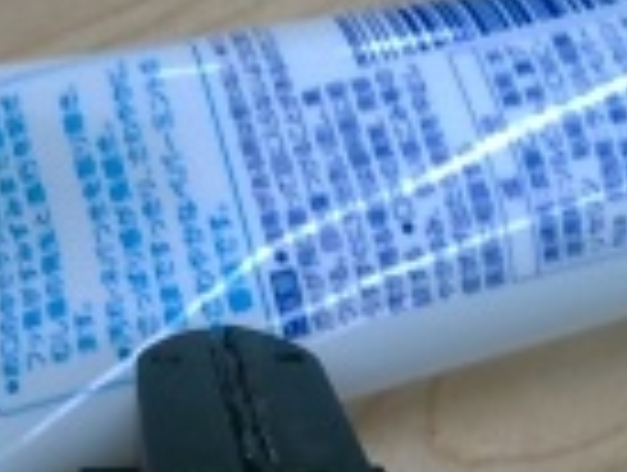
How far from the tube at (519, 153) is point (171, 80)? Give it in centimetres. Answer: 4.1 centimeters
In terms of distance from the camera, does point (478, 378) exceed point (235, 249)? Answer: yes
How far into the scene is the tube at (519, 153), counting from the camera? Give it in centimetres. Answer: 12.3 centimeters
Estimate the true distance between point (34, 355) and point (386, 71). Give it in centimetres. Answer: 5.4 centimeters
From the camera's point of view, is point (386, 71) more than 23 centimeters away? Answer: no
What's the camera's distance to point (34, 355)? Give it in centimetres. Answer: 10.7 centimeters
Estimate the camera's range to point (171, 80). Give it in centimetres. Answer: 12.2 centimeters
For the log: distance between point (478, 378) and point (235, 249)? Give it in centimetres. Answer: 4.2 centimeters
